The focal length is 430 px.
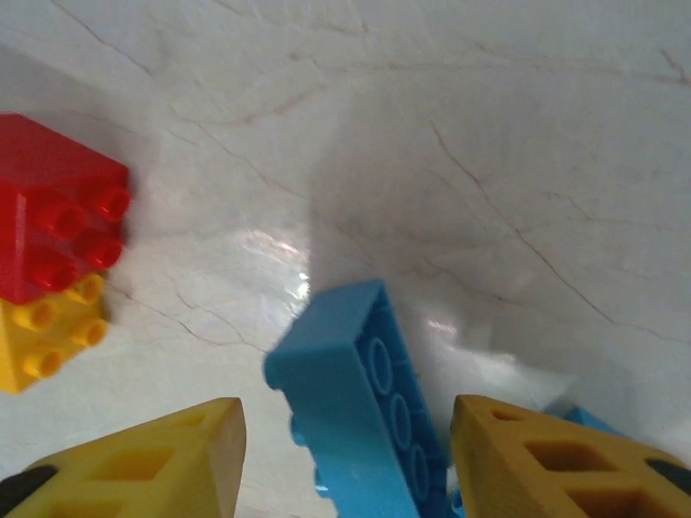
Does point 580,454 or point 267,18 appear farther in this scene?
point 267,18

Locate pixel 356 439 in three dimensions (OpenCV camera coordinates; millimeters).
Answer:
(3, 37, 88)

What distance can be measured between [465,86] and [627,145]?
0.034 metres

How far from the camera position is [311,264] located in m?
0.112

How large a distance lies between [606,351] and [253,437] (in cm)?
10.8

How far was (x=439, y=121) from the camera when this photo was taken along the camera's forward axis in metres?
0.091

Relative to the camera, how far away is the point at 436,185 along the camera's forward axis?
0.315 ft

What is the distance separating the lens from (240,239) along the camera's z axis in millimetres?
115

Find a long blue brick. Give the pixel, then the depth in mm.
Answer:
(362, 422), 86 mm

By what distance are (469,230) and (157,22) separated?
0.089m

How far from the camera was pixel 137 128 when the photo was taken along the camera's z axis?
4.38 inches

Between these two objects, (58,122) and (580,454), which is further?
(58,122)

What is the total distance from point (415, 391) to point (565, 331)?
0.040 meters

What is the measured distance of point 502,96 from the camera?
0.283 ft

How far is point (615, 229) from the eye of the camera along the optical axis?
0.089 metres

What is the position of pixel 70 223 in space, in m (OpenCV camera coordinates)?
(-0.065, -0.009, 0.102)

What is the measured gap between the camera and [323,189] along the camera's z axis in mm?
104

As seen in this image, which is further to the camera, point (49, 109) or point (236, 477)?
point (49, 109)
